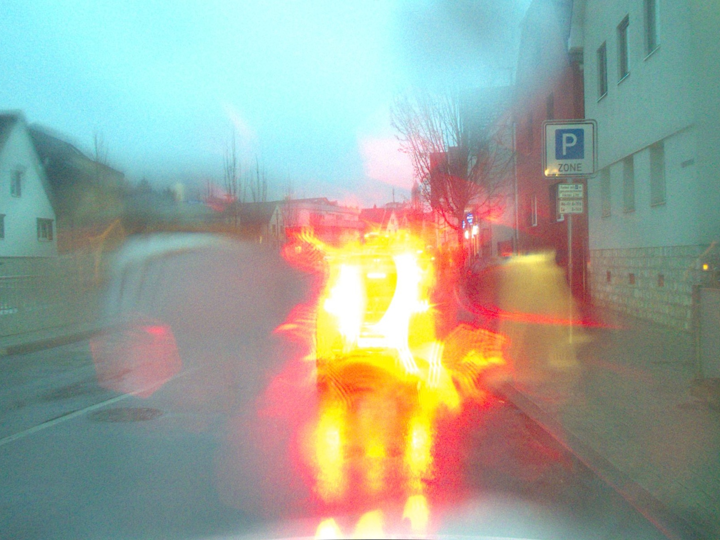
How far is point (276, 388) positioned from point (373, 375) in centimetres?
132

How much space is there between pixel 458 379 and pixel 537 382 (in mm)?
1071

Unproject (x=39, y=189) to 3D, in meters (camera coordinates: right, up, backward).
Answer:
(-19.33, 4.65, -44.14)

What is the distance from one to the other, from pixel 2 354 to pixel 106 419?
5365 mm

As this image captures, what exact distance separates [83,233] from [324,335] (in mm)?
49939

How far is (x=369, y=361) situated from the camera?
9.54 metres

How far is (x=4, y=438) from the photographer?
6374 mm

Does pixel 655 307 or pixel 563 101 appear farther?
pixel 563 101

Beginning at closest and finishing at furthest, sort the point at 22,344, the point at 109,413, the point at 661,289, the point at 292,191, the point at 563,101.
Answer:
the point at 109,413 → the point at 22,344 → the point at 661,289 → the point at 563,101 → the point at 292,191

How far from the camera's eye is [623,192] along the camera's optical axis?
16.7m

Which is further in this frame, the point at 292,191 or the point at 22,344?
the point at 292,191

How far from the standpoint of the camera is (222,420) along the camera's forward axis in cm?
721

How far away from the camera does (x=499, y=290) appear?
42.8ft

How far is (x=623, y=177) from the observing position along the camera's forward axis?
656 inches

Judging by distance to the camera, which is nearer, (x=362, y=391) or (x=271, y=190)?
(x=362, y=391)

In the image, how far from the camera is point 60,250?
5424cm

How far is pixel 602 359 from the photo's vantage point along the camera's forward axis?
1015cm

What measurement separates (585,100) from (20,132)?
110ft

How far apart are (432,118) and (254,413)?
45.6 feet

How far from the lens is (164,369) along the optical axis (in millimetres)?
10374

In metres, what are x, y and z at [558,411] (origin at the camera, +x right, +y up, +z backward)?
(1.99, -1.36, -7.25)

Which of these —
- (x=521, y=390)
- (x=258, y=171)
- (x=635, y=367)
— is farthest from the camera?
(x=258, y=171)

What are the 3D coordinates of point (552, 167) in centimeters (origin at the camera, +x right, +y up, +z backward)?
(318, 161, -1192)
